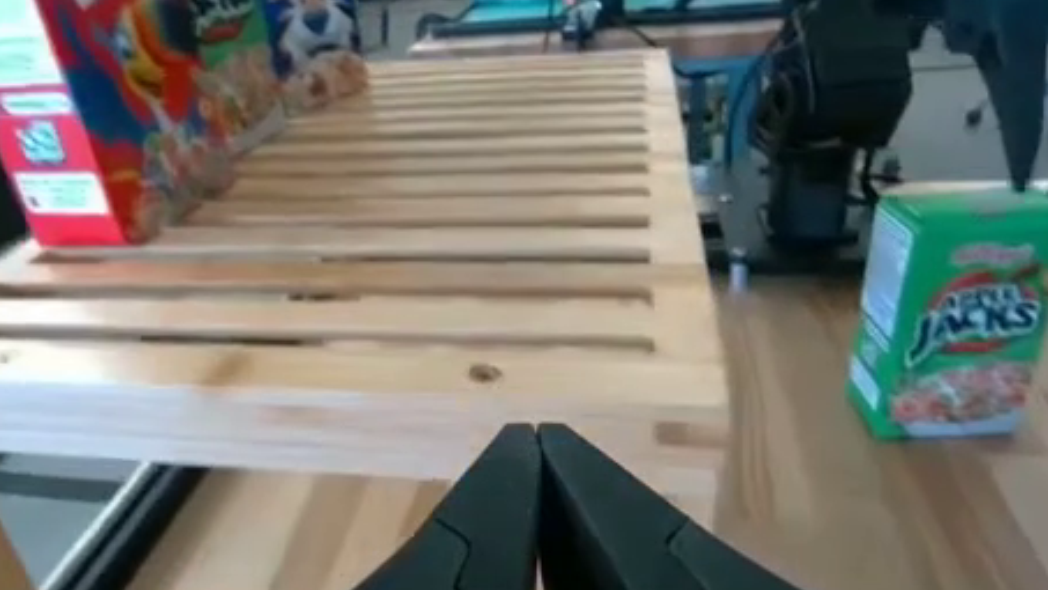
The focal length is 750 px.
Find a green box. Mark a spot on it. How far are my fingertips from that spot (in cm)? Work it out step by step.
Where the fingertips would meet: at (544, 461), depth ~ 11.0 cm
Green box: at (951, 313), depth ~ 35.6 cm
Forward = object depth - fingertip depth = 35.6 - 11.0 = 24.6 cm
Right of the fingertips ~ 21.8 cm
Down from the fingertips ~ -2.7 cm
Total distance = sqrt(forward**2 + right**2 + down**2) = sqrt(24.6**2 + 21.8**2 + (-2.7)**2) = 33.0 cm
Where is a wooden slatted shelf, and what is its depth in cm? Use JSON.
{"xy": [355, 255], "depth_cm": 25.4}
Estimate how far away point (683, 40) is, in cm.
146.6
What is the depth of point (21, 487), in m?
1.790
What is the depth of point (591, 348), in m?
0.192
